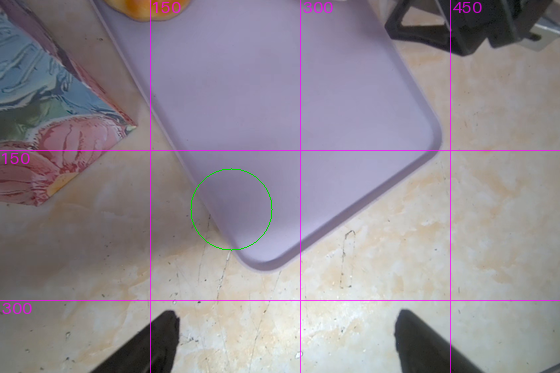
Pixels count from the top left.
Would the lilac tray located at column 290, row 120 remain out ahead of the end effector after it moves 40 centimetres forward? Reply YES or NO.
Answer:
NO
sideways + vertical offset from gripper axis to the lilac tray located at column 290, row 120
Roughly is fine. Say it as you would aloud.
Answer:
right one centimetre, then up five centimetres
